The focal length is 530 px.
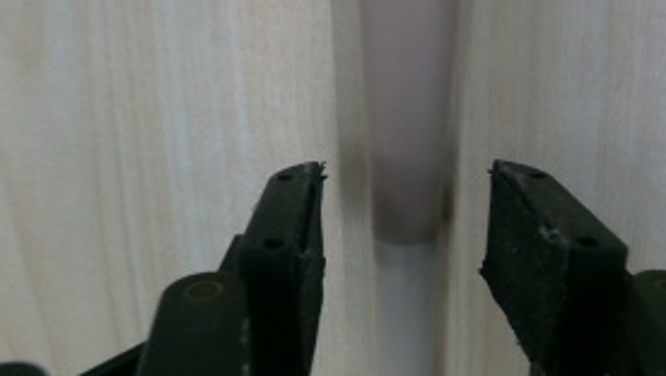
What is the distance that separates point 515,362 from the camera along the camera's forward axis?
14.1cm

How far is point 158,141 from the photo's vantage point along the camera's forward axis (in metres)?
0.14

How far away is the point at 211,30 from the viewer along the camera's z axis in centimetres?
12.8

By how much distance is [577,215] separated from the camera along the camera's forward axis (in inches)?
2.97

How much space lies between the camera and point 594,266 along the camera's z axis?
0.07m

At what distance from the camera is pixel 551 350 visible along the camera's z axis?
0.07 m

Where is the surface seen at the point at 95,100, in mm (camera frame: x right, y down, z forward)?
(-60, -23, 136)

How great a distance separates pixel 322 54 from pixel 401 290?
0.201ft

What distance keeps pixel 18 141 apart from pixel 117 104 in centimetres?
3.0

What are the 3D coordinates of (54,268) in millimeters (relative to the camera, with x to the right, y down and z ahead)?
(-77, 22, 150)

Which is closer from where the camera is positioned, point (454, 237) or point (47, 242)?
point (454, 237)

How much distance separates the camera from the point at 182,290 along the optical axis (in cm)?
7.0

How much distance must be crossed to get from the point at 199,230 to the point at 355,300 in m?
0.04

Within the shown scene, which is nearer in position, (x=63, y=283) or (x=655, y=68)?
(x=655, y=68)

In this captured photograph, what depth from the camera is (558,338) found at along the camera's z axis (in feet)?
0.24

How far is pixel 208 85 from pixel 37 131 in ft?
0.16

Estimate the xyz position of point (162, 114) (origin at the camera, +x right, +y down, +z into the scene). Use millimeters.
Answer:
(-43, -19, 135)

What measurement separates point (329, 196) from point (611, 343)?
75mm

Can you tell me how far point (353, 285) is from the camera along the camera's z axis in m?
0.14

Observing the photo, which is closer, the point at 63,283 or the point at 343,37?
the point at 343,37

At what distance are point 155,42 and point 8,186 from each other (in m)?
0.06
